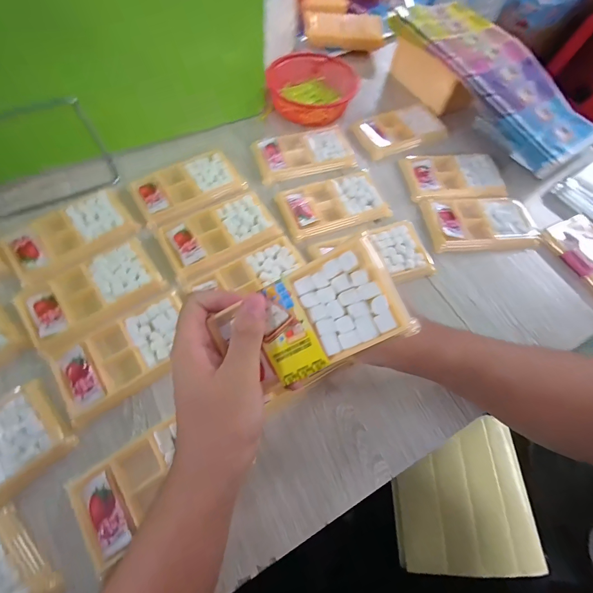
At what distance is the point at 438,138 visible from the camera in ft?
1.541

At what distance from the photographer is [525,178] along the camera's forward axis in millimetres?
448

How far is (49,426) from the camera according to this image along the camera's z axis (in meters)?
0.272

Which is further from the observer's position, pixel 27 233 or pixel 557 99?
pixel 557 99

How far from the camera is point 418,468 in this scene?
1.289 feet

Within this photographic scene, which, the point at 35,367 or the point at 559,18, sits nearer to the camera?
the point at 35,367

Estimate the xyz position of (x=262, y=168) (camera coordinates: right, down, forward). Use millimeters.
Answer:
(-47, -176, 425)

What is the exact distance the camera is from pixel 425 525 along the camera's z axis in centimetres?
37.0

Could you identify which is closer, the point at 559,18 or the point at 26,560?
the point at 26,560

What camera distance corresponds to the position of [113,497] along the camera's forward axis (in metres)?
0.250

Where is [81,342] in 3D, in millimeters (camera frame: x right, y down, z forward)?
(-209, 45, 300)

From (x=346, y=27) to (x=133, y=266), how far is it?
1.875 feet

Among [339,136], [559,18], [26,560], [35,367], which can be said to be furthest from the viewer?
[559,18]

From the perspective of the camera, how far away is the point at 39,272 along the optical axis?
33.2cm

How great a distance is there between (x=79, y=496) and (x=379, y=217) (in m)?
0.410

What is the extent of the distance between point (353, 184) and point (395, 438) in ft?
1.001

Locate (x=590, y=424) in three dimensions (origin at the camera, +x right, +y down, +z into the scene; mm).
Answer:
(236, 103, 248)

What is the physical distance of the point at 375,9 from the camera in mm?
643

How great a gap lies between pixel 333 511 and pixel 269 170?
0.395 m

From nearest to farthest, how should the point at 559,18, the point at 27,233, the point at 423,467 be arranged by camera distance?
the point at 27,233, the point at 423,467, the point at 559,18

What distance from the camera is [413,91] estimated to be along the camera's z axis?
0.521 m

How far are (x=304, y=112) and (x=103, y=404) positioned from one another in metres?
0.462

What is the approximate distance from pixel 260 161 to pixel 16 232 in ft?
0.989
